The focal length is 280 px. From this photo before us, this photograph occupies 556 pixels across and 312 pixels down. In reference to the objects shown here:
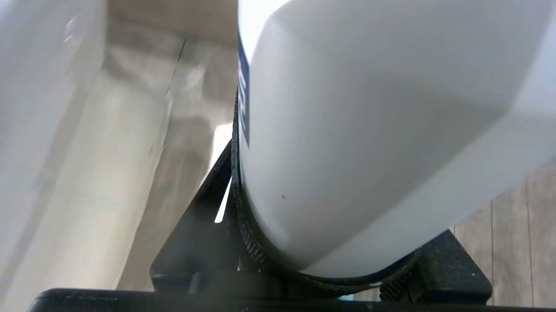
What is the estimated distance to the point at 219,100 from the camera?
0.582 m
